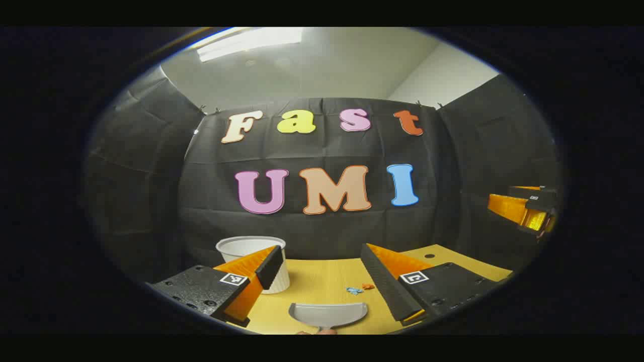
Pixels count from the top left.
Input: Check whether the distance from the camera to the spot at pixel (309, 187) exceeds 300 mm. Answer yes or no.
Output: Yes
Input: Camera distance of the spot at pixel (261, 235) (millimetres)?
Output: 764
Input: Give me the depth of the spot at pixel (337, 198). I need it in millimetres.
Output: 788
